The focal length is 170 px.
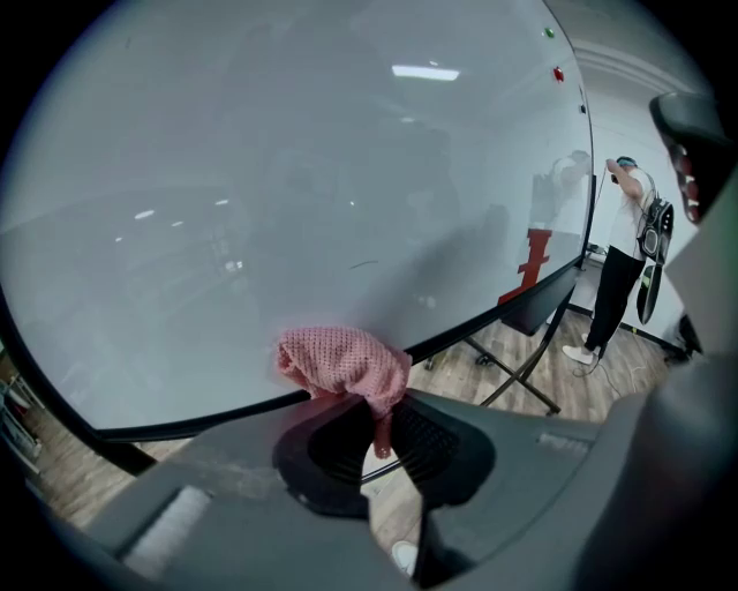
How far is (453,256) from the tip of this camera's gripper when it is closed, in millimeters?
96

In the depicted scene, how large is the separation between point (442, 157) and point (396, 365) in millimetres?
125

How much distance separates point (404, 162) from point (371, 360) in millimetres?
108

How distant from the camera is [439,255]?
0.106 m

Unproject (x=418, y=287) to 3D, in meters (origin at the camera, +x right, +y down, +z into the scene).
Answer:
(0.030, -0.007, 0.108)

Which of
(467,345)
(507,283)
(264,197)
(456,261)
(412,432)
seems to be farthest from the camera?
(467,345)

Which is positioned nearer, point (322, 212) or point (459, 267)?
point (322, 212)

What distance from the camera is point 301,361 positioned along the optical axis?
0.097 meters

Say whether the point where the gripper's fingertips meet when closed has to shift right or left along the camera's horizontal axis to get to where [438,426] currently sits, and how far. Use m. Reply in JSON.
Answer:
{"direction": "right", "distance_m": 0.021}

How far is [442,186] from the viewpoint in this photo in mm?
88

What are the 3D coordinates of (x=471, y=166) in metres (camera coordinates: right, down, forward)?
(0.066, -0.088, 0.089)

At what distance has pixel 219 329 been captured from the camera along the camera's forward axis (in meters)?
0.070

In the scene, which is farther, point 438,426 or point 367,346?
point 367,346

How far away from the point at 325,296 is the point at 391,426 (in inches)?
3.54

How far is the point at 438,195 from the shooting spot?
9.0 centimetres

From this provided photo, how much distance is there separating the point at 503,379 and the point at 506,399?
189 millimetres

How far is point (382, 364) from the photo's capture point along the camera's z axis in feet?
0.315

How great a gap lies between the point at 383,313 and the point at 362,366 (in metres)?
0.034

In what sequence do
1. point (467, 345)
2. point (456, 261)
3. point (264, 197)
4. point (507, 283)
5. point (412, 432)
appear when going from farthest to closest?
point (467, 345) → point (507, 283) → point (456, 261) → point (412, 432) → point (264, 197)

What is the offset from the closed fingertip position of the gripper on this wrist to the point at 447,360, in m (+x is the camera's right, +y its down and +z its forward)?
(0.522, 0.372, 1.003)

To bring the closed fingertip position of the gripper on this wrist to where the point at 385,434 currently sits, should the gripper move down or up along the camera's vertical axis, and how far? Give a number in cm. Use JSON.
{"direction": "down", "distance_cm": 3.3}

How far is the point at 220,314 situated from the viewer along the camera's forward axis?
68mm

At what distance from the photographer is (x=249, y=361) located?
81mm

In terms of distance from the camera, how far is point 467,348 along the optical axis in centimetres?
117.6

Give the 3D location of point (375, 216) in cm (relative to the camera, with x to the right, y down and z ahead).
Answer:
(0.2, -4.1, 8.1)

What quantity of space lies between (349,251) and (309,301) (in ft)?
0.106
